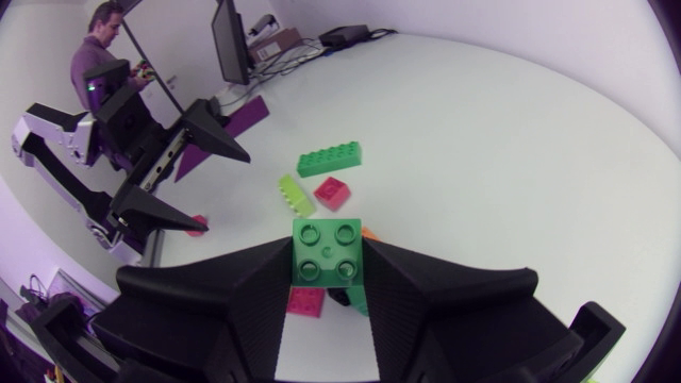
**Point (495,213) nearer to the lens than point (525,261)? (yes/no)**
no

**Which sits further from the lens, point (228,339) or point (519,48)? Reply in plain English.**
Point (519,48) is deeper.

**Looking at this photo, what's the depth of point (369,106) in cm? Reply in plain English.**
Close to 43.4 cm.

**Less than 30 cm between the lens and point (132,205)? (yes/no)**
yes

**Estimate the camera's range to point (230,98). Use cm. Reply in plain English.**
Maybe 102.3 cm.

